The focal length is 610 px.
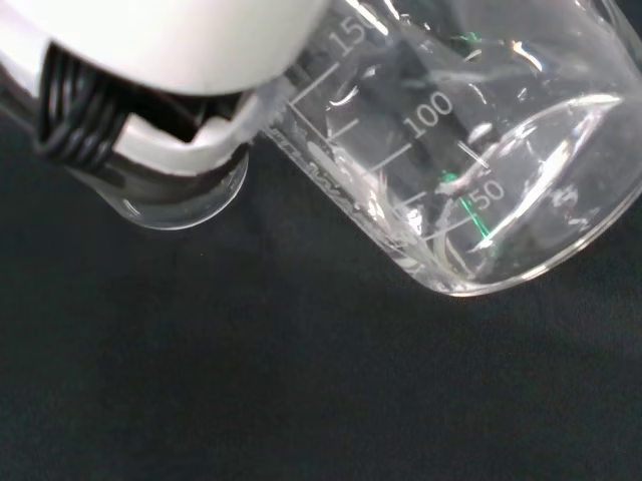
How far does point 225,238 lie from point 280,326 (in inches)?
1.78

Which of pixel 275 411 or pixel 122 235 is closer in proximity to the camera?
pixel 275 411

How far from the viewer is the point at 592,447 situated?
7.98 inches

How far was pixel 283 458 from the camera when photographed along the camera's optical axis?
0.698 ft

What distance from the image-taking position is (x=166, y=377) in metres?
0.23

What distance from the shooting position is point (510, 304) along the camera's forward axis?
0.742 ft

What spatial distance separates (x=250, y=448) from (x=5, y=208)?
15.4 centimetres

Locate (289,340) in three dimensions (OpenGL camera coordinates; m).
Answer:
(-0.013, -0.037, -0.231)

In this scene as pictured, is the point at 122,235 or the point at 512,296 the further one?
the point at 122,235

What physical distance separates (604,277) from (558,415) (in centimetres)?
5.4

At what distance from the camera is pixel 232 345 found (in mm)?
232

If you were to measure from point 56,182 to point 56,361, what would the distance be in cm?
8.2

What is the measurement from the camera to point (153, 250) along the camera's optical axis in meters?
0.25

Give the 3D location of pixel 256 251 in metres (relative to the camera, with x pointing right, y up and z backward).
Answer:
(-0.027, -0.004, -0.248)

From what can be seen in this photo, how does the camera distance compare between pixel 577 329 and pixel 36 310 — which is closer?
pixel 577 329

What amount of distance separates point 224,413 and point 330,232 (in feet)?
0.26

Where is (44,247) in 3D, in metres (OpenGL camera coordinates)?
(-0.118, -0.002, -0.261)

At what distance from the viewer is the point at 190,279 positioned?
24.6 cm

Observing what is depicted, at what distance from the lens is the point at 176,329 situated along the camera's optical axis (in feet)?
0.78

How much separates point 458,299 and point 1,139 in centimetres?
22.1

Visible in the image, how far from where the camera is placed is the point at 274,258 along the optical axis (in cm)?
24.6
